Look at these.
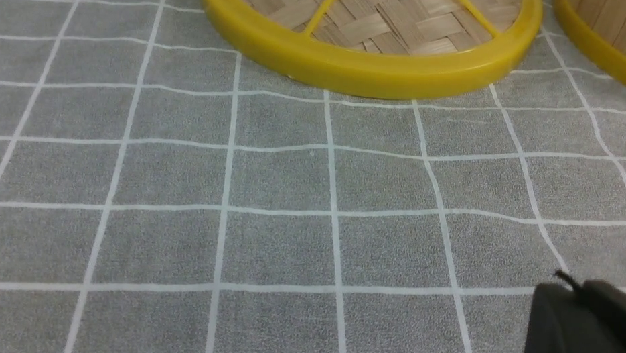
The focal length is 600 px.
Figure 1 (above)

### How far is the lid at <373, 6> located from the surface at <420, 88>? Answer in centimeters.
approx. 5.6 centimetres

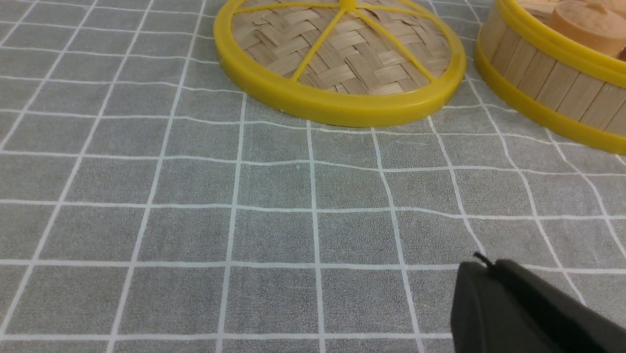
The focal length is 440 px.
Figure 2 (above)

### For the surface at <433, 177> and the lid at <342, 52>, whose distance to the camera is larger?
the lid at <342, 52>

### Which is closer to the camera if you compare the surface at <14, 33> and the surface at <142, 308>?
the surface at <142, 308>

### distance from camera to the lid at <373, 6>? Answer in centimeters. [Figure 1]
approx. 33.4 centimetres

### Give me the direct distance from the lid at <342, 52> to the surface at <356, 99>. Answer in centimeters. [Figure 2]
approx. 4.6 centimetres

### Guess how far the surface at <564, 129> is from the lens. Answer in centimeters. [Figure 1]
approx. 31.5 centimetres

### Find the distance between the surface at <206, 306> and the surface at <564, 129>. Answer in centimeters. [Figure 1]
approx. 20.7 centimetres

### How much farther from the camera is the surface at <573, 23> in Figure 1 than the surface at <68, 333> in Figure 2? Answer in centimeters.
18.1 centimetres

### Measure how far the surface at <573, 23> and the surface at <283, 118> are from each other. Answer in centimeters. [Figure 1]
approx. 20.6 centimetres

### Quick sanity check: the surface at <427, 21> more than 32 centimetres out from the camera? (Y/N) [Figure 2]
Y

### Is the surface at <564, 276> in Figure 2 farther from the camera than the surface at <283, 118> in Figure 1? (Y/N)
N

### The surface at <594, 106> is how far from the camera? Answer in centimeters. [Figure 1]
approx. 33.2 centimetres

